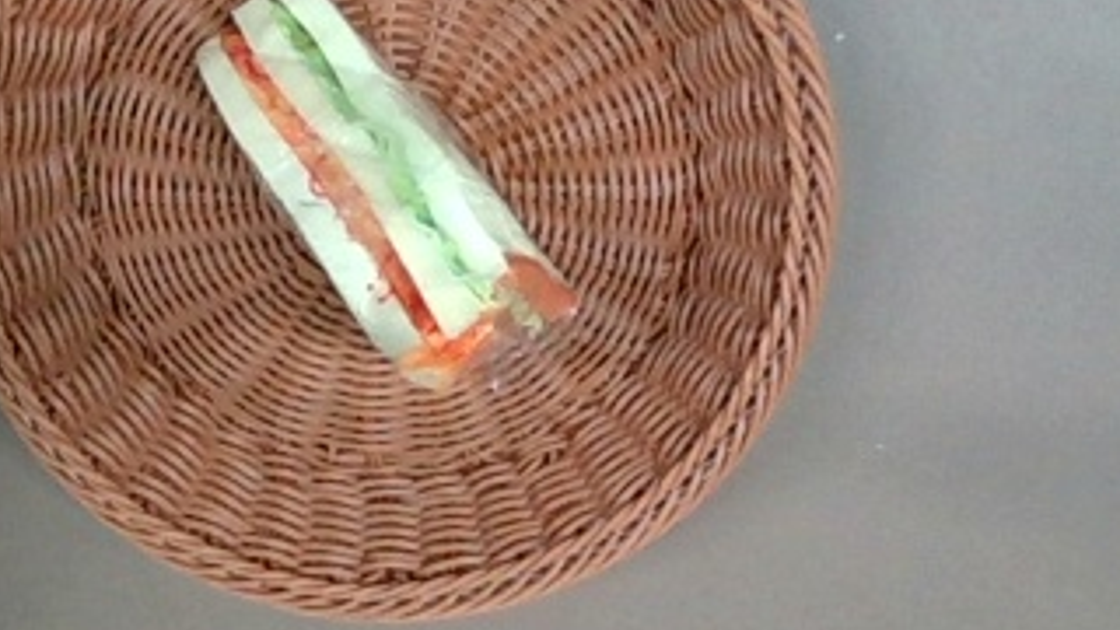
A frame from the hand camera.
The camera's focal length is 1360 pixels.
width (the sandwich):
56 millimetres
